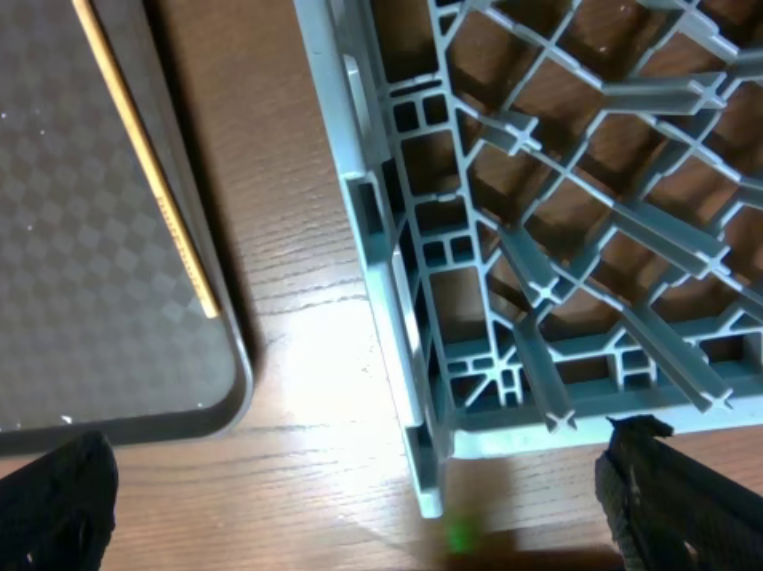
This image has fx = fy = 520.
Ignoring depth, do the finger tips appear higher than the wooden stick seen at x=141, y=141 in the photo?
No.
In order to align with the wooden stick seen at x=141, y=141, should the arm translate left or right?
Left for the wooden stick seen at x=141, y=141.
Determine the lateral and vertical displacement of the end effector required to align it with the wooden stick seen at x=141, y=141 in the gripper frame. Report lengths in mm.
Move the gripper 109 mm left and 28 mm up.
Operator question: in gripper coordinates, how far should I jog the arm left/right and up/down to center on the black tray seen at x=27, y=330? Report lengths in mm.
Aligning the claw with the black tray seen at x=27, y=330 in the gripper's frame takes 203 mm left and 89 mm down.
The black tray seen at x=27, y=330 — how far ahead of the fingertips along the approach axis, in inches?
Around 8.3 in to go.
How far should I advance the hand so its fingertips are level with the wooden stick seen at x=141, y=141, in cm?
Roughly 20.4 cm.
